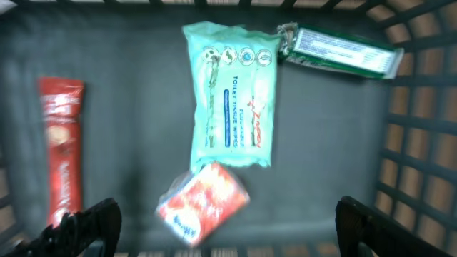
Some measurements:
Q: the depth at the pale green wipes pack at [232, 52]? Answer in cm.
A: 19.4 cm.
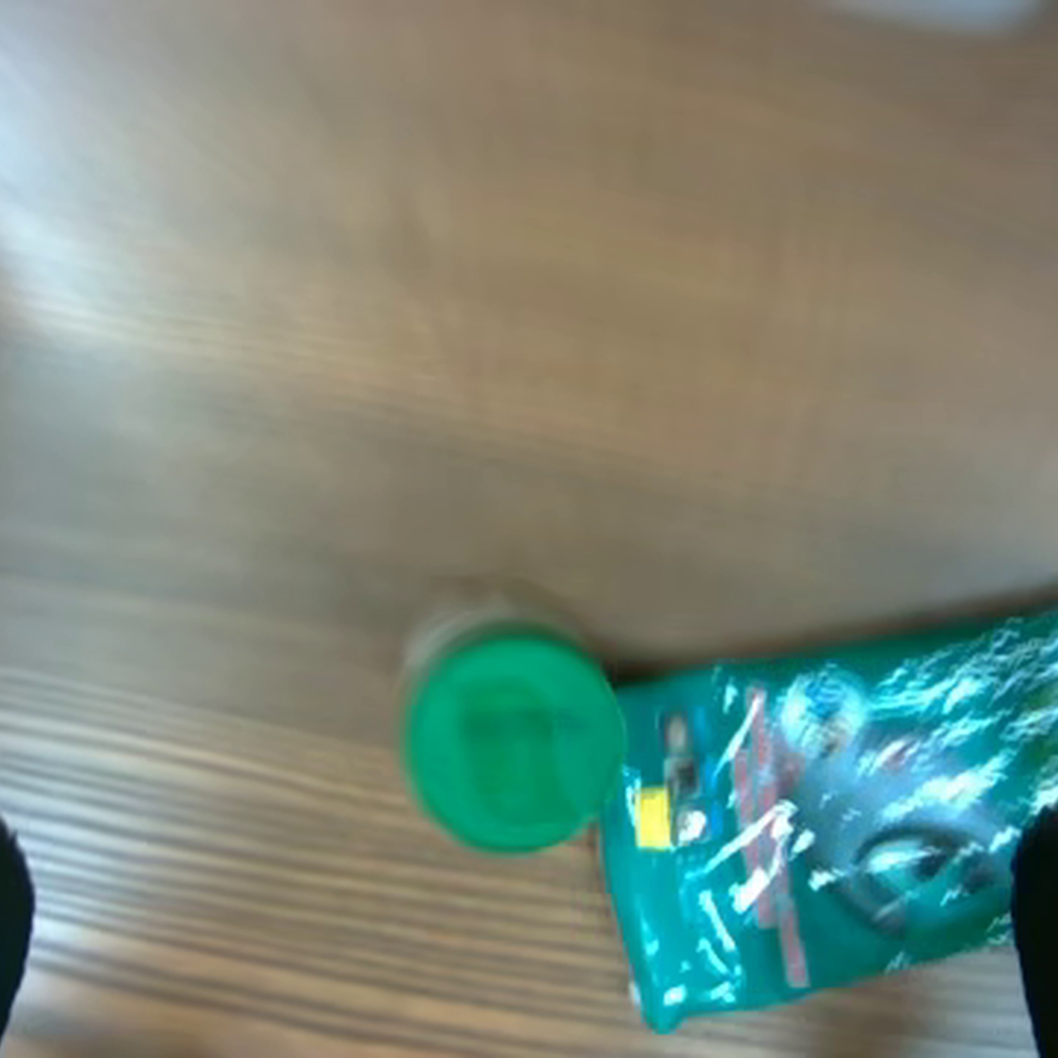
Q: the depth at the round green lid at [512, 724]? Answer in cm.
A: 29.2 cm.
